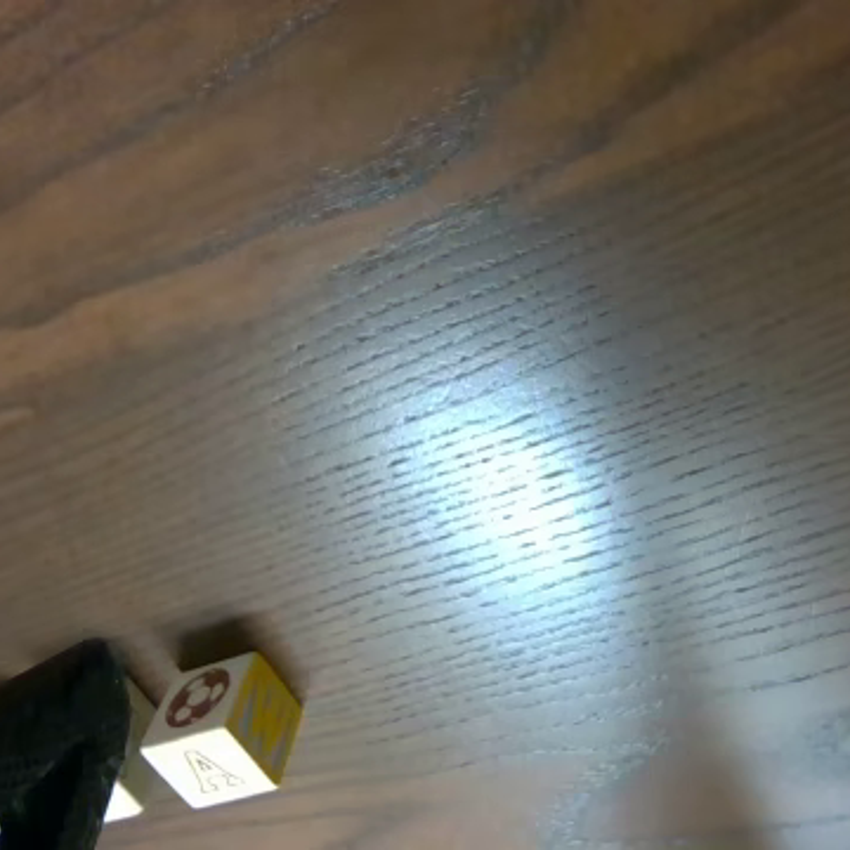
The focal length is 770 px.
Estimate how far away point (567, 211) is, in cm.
16.9
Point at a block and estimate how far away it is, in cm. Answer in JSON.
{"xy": [218, 744], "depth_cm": 21.6}
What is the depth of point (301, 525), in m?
0.214
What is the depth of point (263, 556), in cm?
22.0
